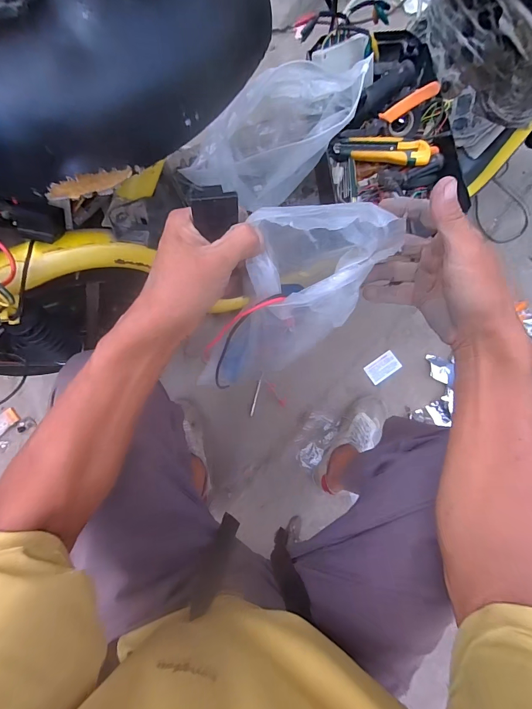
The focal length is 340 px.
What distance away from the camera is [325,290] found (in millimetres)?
317

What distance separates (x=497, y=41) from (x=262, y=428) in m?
0.81

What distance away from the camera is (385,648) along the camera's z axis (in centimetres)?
37.9

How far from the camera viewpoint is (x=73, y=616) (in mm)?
228

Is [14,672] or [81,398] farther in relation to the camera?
[81,398]

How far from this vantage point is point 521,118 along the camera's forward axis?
1.756ft

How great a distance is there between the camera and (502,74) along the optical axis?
1.671 feet

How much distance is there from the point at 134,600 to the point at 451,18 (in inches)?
37.53

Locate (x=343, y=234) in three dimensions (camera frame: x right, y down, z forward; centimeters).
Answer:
(6.9, -10.8, 30.7)

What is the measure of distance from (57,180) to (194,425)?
66.1 centimetres

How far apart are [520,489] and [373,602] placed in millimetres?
220

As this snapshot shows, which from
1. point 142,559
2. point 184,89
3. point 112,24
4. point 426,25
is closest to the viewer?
point 112,24

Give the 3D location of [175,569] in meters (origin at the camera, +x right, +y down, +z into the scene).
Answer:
(-0.116, 0.276, 0.441)

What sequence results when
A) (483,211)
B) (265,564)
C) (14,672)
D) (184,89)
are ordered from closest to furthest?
1. (14,672)
2. (184,89)
3. (265,564)
4. (483,211)

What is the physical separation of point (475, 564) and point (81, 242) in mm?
502

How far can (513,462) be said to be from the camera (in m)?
0.29

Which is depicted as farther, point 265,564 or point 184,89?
point 265,564

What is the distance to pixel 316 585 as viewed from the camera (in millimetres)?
447

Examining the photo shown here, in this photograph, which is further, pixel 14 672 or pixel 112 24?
pixel 112 24

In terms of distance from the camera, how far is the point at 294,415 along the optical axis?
861 millimetres

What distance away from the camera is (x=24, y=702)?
18.0cm

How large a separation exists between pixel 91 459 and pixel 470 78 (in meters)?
0.77

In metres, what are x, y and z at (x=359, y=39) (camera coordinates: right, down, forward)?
(0.146, -0.491, 0.536)
